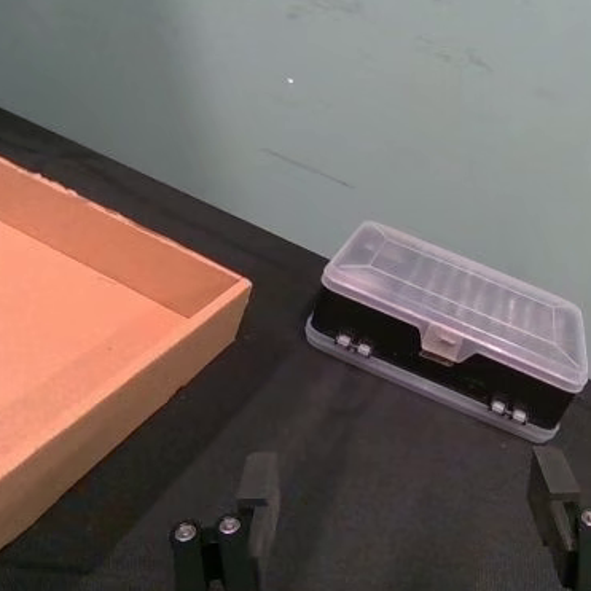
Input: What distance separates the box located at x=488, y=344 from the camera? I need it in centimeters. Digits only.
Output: 34.3
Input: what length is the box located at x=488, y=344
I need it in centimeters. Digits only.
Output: 15.2
